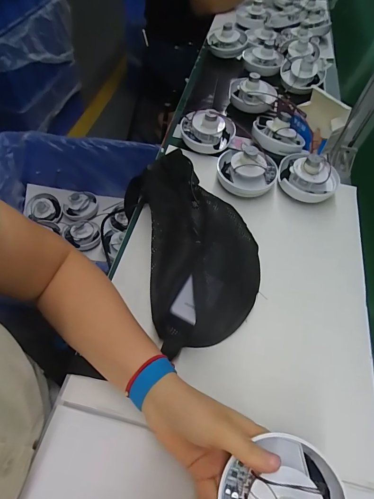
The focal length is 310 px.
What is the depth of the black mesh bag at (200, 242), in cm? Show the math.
Edge pixels: (171, 151), (220, 342)
Actual size ~ 29.5 cm
Size in the image = sqrt((220 - 171)**2 + (342 - 151)**2) = 197 px
Depth = focal length * actual size / size in the image = 310 * 29.5 / 197 = 46.4 cm
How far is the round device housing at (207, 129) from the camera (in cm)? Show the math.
Edge pixels: (180, 131), (235, 131)
Actual size ~ 11.0 cm
Size in the image = 235 - 180 = 55 px
Depth = focal length * actual size / size in the image = 310 * 11.0 / 55 = 62.0 cm
